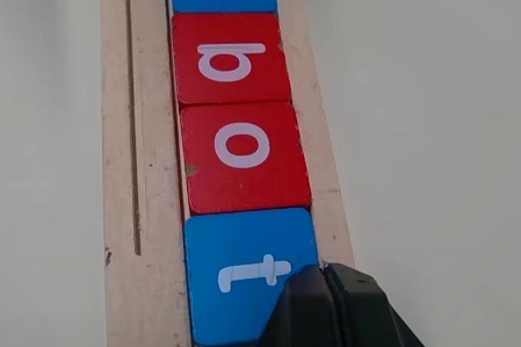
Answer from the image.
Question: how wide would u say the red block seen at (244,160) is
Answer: Approximately 1.1 in.

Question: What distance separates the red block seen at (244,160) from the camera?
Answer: Approximately 4.3 in.

